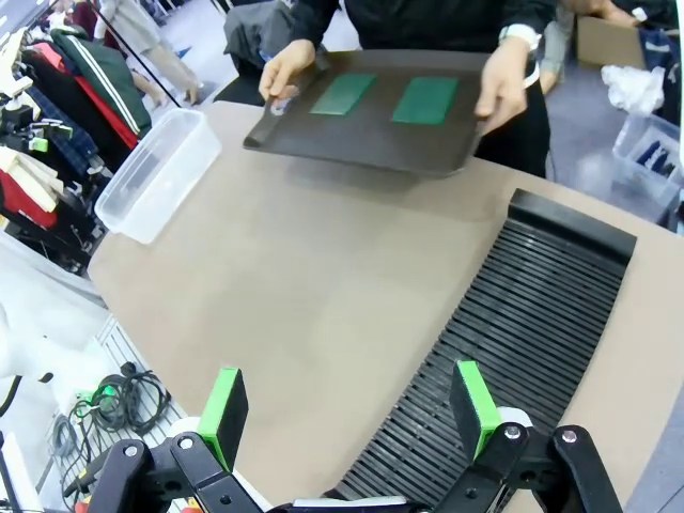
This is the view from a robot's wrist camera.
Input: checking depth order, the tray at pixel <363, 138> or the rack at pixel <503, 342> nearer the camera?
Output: The rack
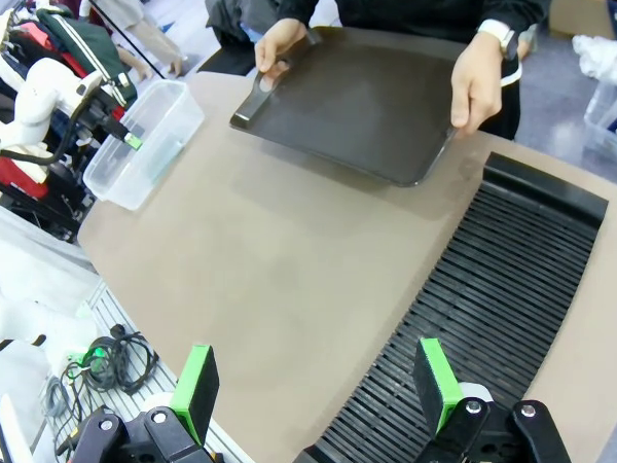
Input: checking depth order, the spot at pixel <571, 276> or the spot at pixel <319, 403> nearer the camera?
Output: The spot at pixel <571, 276>
